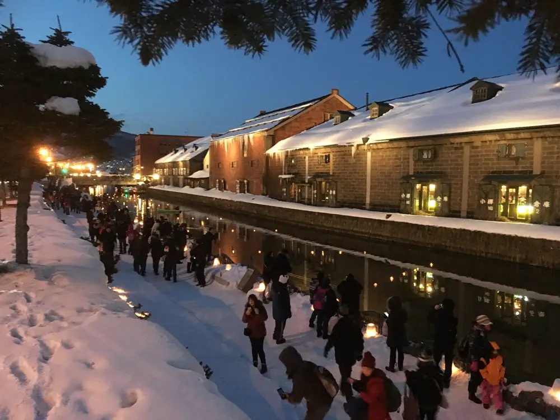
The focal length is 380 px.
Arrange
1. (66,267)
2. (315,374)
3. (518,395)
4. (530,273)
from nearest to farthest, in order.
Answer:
(315,374)
(518,395)
(66,267)
(530,273)

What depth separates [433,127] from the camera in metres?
21.6

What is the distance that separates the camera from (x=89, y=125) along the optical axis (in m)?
8.62

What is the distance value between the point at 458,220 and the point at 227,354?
1602 cm

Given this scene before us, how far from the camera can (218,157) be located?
1959 inches

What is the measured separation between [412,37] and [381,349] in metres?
6.14

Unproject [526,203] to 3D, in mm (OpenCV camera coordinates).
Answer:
(11323, -322, 17688)

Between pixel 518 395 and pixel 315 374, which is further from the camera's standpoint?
pixel 518 395

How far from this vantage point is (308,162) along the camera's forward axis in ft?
104

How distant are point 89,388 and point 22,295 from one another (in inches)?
150

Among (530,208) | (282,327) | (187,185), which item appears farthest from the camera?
(187,185)

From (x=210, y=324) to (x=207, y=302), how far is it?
4.81 ft

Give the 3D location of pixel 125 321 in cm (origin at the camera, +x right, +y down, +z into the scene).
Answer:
(-236, 170, 586)

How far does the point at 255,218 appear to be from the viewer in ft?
107

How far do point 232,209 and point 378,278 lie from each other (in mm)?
25693

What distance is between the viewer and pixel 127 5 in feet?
5.81

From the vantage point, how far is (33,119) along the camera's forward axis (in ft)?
26.1

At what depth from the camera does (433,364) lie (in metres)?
4.14

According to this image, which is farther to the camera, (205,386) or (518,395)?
(518,395)

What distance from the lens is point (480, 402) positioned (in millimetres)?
5273

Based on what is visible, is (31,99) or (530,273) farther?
(530,273)

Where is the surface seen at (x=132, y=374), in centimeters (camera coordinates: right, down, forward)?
(-167, 186, 434)

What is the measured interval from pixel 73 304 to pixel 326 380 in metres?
4.82
